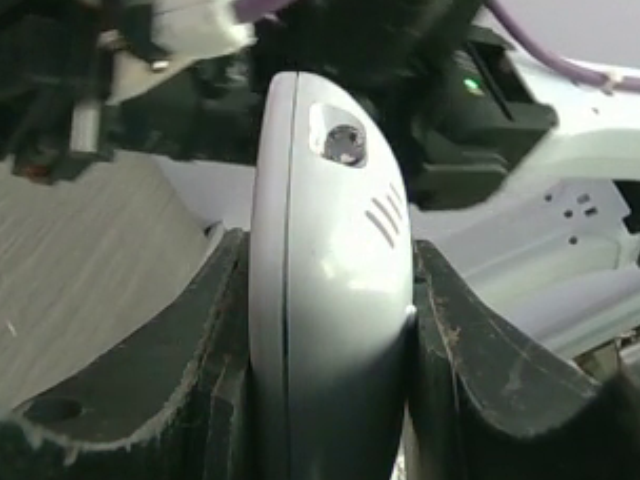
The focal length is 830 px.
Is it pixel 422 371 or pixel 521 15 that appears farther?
pixel 521 15

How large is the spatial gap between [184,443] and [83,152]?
0.206 m

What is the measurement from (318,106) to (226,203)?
0.771 meters

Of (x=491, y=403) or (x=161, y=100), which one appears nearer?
(x=491, y=403)

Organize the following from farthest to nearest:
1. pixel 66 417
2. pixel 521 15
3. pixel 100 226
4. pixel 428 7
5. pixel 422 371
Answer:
pixel 521 15 → pixel 100 226 → pixel 428 7 → pixel 422 371 → pixel 66 417

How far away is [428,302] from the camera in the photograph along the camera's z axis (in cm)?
10.7

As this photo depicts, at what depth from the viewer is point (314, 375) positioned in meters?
0.089

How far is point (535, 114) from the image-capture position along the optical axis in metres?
0.362

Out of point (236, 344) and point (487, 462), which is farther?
point (236, 344)

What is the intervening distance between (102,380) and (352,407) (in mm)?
27

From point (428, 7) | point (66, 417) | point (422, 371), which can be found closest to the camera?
point (66, 417)

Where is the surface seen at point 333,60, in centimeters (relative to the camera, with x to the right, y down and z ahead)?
(0.5, -6.4, 28.9)

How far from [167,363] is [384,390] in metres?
0.024

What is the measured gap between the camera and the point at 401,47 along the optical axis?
0.285 meters

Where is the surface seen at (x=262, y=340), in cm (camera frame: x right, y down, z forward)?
(-0.6, 1.0, 8.9)

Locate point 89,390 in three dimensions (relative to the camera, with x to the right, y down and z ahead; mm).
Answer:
(-22, 14, 81)

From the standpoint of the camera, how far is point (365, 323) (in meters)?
0.090

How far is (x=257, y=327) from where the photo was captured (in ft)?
0.293

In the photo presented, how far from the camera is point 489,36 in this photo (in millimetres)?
380

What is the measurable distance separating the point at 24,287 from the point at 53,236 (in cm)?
6.4

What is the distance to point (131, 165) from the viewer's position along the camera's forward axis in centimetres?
73.9

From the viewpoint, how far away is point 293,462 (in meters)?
0.093

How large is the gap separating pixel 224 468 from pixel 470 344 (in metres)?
0.029
